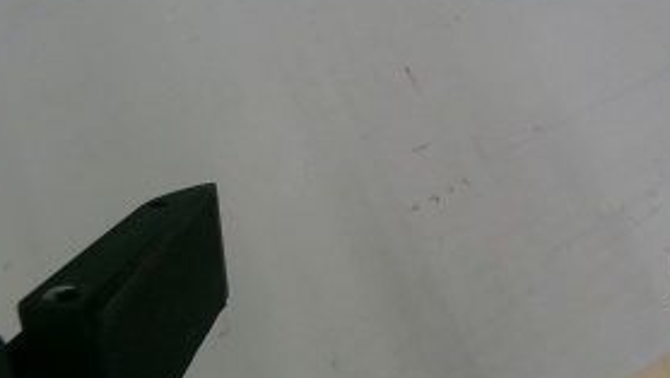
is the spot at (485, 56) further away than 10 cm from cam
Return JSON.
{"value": true}
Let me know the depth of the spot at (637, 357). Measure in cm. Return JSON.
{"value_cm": 23.0}
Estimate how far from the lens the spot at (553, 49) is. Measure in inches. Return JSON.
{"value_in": 10.8}
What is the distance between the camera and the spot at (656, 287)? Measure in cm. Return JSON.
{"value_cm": 23.7}
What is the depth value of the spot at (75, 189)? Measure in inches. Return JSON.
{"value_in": 10.9}
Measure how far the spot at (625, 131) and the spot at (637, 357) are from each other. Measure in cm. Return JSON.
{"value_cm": 11.4}
